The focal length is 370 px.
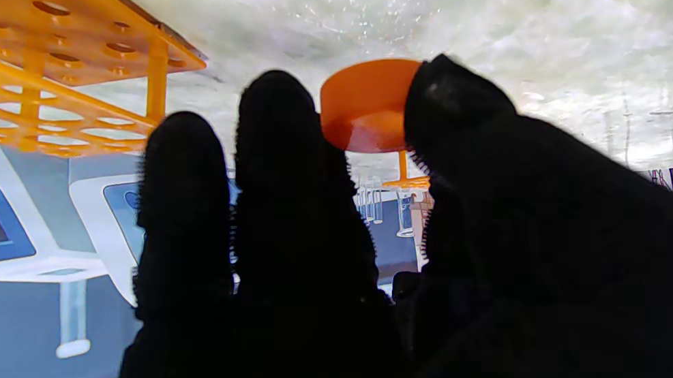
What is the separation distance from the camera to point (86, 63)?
21.3 cm

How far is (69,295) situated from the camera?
530mm

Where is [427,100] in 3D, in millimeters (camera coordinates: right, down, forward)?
(20, -20, 82)

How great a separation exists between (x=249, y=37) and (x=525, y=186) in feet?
0.59

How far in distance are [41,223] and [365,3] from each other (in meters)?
0.55

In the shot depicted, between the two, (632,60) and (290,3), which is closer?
(290,3)

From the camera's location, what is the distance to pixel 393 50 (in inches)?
8.50

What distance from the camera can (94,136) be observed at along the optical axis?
0.21m

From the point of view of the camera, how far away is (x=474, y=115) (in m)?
0.07

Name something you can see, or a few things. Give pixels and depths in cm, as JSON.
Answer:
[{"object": "cap", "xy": [365, 107], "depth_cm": 9.7}]

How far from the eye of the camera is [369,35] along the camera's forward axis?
0.650 feet

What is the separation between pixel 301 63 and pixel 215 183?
16.1cm

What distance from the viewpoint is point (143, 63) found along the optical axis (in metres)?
0.21

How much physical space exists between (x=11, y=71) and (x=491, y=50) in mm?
223

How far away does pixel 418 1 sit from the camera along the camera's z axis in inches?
6.67

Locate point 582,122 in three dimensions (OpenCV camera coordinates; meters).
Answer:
(0.259, -0.070, 0.374)

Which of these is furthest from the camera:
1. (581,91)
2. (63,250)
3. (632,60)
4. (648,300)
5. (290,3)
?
(63,250)

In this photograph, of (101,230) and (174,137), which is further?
(101,230)
